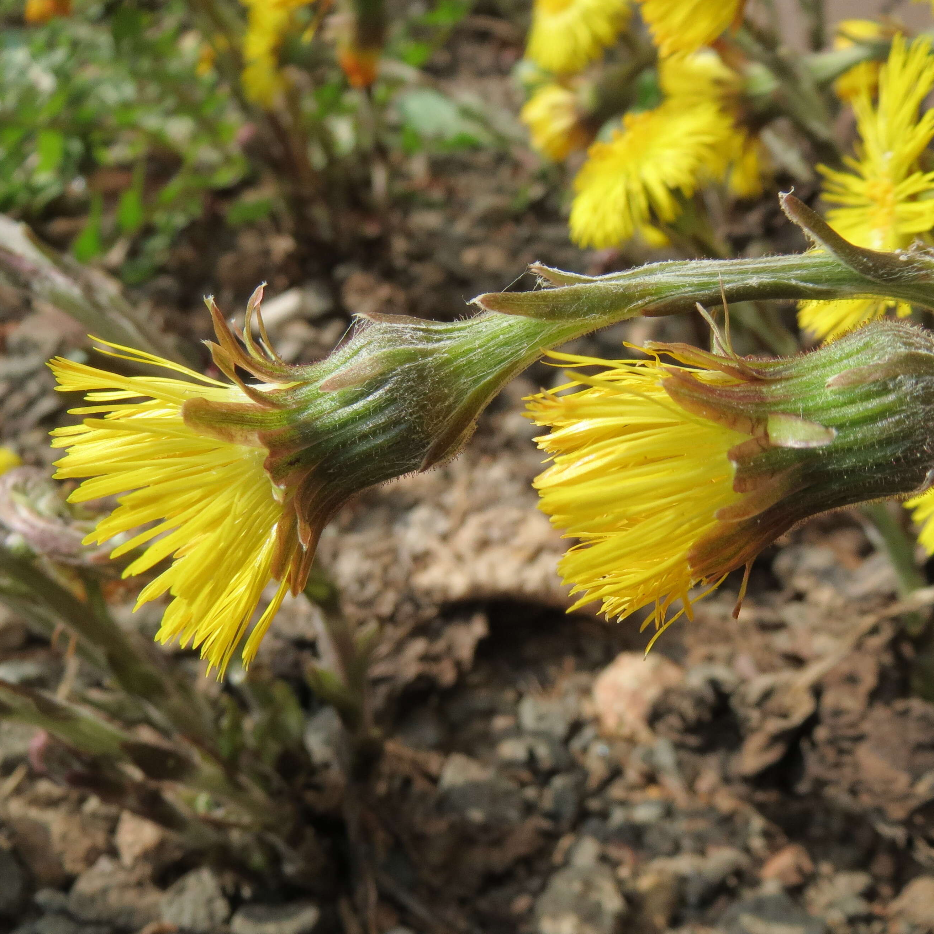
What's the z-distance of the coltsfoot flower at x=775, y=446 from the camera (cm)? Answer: Around 8.0 cm.
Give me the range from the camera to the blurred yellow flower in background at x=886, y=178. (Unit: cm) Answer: Around 10.7 cm.
